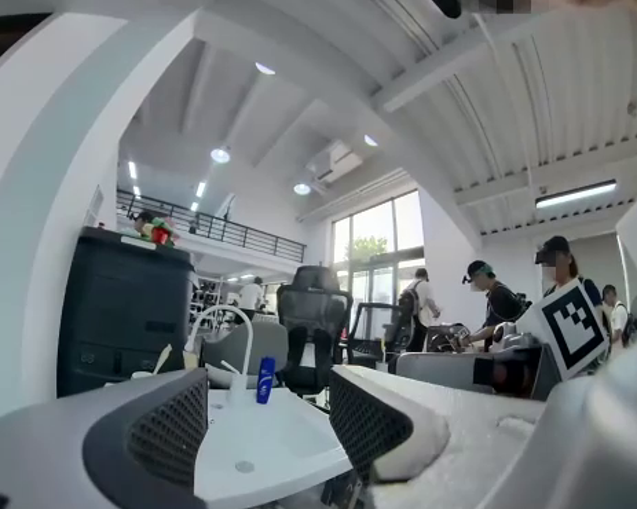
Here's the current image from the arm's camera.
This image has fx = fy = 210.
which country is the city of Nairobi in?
Nairobi is in Kenya.
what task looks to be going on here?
People wearing head-mounted gear seem to be working with equipment at tables, possibly collecting robot data.
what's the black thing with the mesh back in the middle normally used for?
Sitting at a desk
distance camera the spot at column 244, row 238
I need it in mm. No need to be exact. Format: JSON
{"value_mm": 6394}
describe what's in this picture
A wide-angle view of a bright, high-ceilinged workspace with a white table holding a blue item, black mesh office chairs, a large dark cabinet-like box on the left, and several people on the right near a black-and-white square marker.
How far is the spot at column 164, row 355 from me, looking through this camera in mm? No need to be exact. Format: JSON
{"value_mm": 472}
